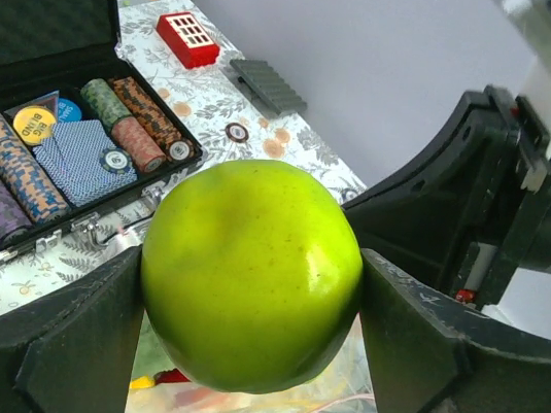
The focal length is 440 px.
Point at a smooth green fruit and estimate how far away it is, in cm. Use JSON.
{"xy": [250, 268], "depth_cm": 11.3}
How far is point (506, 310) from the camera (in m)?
0.769
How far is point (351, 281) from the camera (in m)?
0.122
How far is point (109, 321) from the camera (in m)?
0.109
